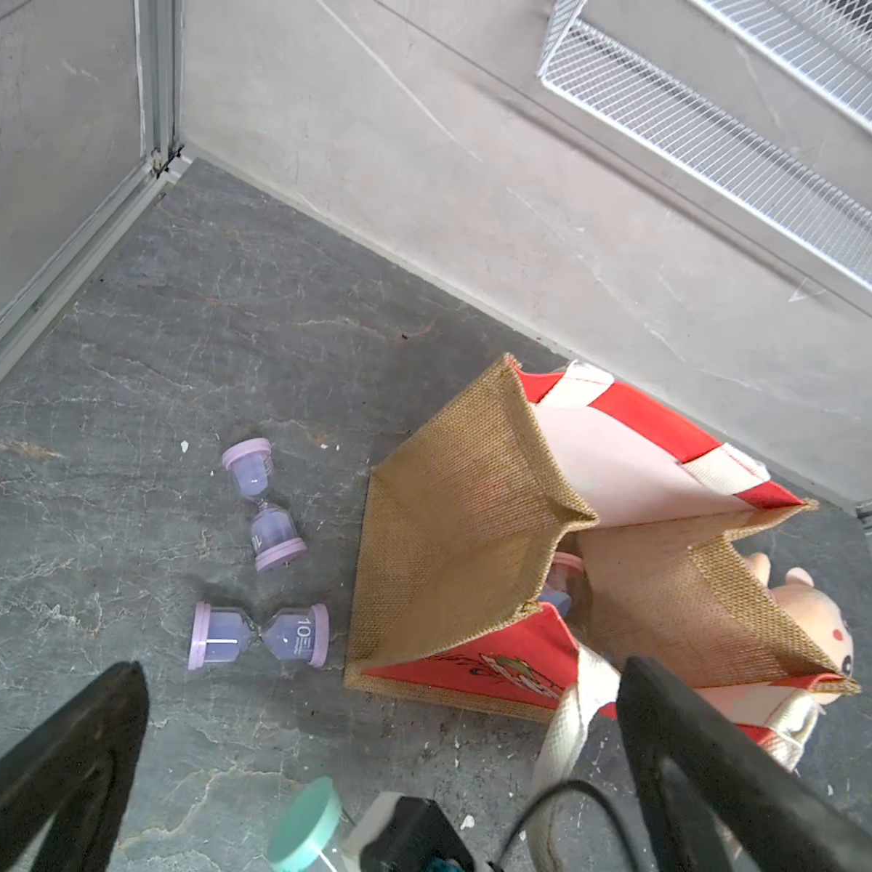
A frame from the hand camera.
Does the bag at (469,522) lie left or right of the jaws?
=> Easy: right.
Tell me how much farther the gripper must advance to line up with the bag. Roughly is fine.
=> 22 cm more.
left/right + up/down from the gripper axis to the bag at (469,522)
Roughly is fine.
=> Move 6 cm right and 13 cm down.
